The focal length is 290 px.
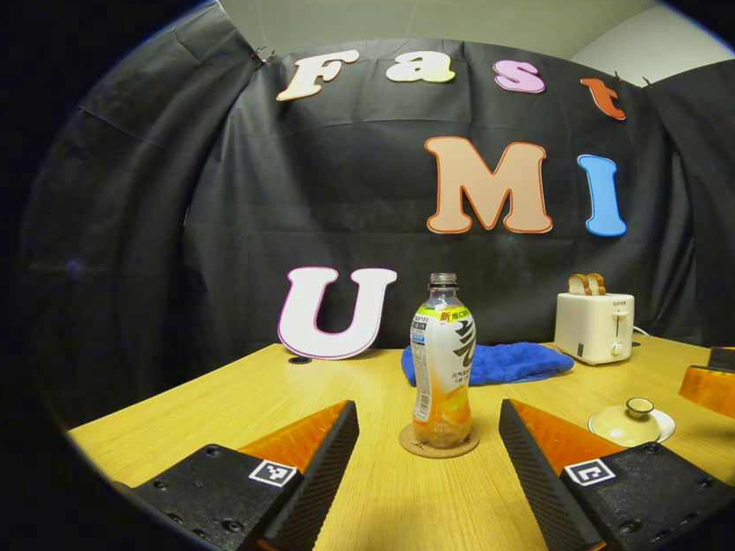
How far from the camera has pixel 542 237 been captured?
64.7 centimetres

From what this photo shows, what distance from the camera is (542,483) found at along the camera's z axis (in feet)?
0.18

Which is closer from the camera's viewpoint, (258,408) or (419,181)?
(258,408)

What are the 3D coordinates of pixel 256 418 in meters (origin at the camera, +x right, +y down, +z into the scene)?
(-0.155, 0.202, 0.302)

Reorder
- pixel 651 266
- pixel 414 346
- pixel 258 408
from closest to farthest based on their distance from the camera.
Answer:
pixel 414 346
pixel 258 408
pixel 651 266

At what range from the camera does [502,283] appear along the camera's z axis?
0.67 m

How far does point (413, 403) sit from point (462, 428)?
0.14 m

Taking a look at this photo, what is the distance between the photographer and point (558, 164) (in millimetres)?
640

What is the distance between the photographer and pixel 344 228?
2.392 feet

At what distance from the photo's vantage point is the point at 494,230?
0.68m

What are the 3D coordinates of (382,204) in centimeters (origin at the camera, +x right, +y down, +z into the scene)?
(3.4, -21.0, 71.7)

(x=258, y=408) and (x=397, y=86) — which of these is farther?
(x=397, y=86)

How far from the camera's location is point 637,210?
533 mm

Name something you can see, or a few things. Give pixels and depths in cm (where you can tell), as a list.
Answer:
- water bottle (442,362)
- round coaster (433,453): 21.5 cm

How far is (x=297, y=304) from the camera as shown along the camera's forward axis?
2.264ft

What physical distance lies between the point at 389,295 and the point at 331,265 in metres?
0.17

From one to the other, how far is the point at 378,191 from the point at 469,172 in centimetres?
25.4

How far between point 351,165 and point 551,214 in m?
0.58
